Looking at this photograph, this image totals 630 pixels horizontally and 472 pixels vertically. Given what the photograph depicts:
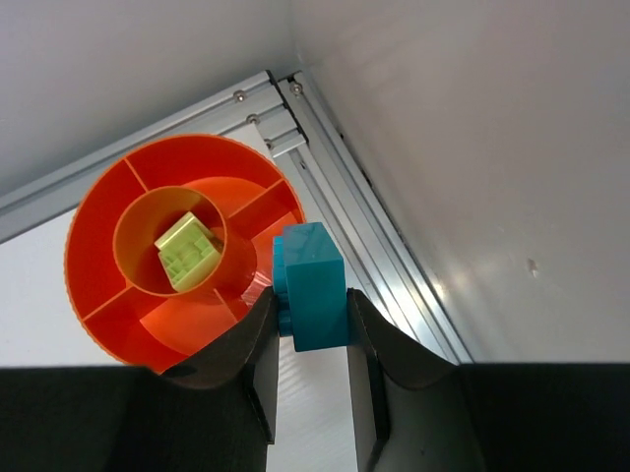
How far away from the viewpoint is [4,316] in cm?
31.7

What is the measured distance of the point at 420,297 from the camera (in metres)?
0.351

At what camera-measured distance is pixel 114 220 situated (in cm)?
26.7

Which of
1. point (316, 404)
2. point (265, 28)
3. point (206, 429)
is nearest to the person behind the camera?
point (206, 429)

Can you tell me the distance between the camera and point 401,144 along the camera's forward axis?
0.287 m

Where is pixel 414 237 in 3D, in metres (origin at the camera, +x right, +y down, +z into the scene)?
(0.083, -0.003, 0.349)

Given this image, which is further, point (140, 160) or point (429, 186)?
point (429, 186)

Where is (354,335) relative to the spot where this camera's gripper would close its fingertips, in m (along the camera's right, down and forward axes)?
(0.012, 0.005, -0.043)

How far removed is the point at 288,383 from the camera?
0.305m

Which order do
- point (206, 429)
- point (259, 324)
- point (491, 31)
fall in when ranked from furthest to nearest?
point (491, 31) → point (259, 324) → point (206, 429)

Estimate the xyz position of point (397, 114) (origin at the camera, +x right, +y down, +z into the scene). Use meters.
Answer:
(0.053, -0.088, 0.270)

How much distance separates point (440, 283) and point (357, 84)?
183mm

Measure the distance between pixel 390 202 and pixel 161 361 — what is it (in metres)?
0.232

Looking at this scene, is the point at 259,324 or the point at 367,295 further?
the point at 367,295

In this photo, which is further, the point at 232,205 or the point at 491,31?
the point at 232,205

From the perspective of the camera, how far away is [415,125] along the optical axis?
0.255 meters

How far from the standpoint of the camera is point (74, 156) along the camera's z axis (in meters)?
0.363

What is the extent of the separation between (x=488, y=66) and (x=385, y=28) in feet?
0.276

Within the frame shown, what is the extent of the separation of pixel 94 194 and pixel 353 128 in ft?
0.723

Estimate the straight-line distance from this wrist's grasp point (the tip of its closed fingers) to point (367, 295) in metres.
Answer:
0.192

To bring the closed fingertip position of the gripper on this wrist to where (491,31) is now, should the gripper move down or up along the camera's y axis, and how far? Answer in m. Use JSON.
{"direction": "up", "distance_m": 0.110}

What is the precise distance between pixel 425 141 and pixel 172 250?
0.178 meters

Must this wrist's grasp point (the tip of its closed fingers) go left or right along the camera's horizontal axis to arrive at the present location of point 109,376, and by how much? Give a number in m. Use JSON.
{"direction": "left", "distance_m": 0.016}

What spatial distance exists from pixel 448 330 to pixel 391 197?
0.425ft

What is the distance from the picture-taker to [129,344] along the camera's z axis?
245mm

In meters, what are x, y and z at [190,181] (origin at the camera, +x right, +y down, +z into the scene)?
(-0.103, -0.046, 0.302)

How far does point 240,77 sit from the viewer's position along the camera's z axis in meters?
0.386
